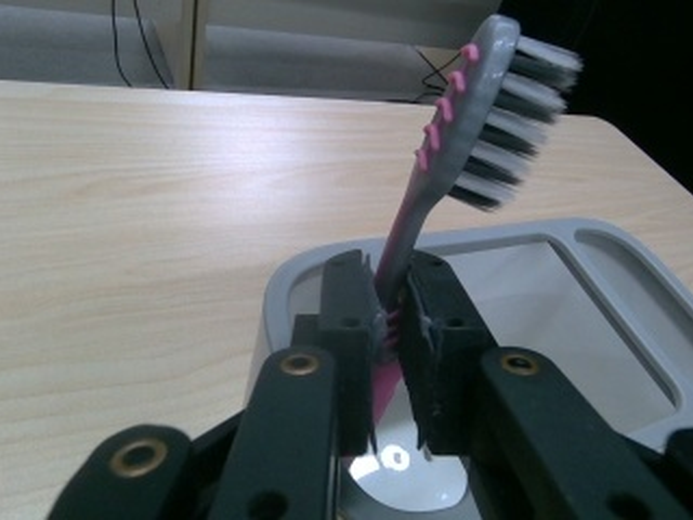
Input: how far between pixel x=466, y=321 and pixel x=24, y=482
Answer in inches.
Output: They're about 7.1 inches apart.
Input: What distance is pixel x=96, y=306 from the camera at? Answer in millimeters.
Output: Estimated at 222 millimeters.
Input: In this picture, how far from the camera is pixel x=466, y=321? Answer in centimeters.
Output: It's about 7.8 centimeters away.
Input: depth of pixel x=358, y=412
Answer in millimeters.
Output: Approximately 79 millimeters.
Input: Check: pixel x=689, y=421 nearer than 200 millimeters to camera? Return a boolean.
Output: True
